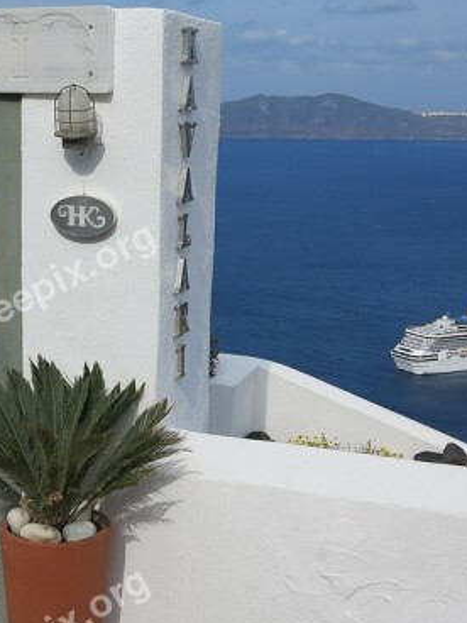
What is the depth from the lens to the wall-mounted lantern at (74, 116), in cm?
427.3
